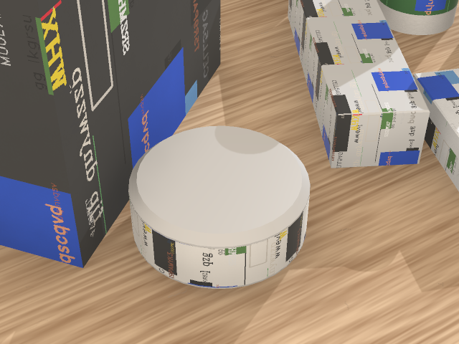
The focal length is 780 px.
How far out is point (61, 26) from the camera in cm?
29.4

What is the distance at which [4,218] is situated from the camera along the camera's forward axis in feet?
1.182

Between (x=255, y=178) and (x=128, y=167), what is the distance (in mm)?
69

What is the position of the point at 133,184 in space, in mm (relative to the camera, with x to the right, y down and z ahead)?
(-45, 6, 360)

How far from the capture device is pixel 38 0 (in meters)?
0.275

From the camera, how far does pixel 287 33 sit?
530 mm

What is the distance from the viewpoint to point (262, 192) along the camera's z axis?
0.353m

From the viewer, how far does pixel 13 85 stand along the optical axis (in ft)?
0.998

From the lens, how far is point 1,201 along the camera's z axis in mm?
353

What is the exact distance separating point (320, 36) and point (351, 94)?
6.1 cm

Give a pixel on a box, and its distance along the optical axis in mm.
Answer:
(358, 83), 419 mm

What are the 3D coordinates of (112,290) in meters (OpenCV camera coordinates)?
(-0.053, 0.054, 0.354)

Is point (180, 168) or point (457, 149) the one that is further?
point (457, 149)

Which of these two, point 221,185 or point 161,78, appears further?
point 161,78

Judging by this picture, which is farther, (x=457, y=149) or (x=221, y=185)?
(x=457, y=149)

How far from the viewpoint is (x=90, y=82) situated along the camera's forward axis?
1.076 feet

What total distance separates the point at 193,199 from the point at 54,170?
0.063 meters

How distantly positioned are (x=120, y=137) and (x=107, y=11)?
67 mm
